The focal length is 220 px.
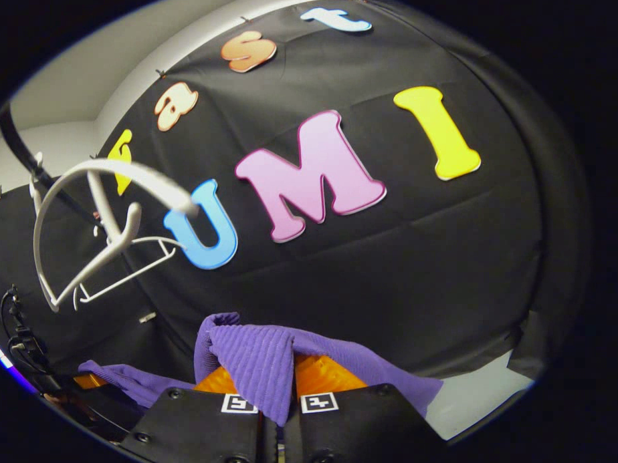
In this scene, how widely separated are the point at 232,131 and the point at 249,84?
189 mm

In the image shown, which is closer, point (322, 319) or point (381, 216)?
point (381, 216)

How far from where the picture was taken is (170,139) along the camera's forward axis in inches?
22.89

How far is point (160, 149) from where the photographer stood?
599mm

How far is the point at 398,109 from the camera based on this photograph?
15.92 inches

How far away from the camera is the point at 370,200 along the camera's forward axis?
0.48 meters

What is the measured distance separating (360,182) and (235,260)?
0.45m

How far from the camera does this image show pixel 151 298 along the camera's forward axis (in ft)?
2.70

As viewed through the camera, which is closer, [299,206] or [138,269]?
[299,206]

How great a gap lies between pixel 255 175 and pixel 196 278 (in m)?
0.50

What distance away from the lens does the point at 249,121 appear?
50.8 centimetres

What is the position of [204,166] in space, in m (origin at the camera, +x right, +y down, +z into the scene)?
(-0.315, -0.233, 0.574)

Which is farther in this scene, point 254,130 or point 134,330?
point 134,330

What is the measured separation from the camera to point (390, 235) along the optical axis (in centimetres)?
49.7

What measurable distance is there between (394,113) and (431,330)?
28.21 inches

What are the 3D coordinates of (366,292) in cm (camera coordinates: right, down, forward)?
(16.6, 19.0, 55.8)

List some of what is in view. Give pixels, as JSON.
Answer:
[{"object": "garment", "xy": [255, 361]}]

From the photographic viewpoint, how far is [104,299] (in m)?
0.62
